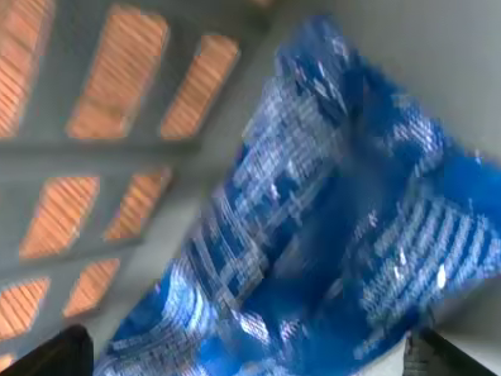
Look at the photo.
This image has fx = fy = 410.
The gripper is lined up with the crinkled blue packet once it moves 3 centimeters right and 3 centimeters up.
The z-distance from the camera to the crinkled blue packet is 9 centimeters.
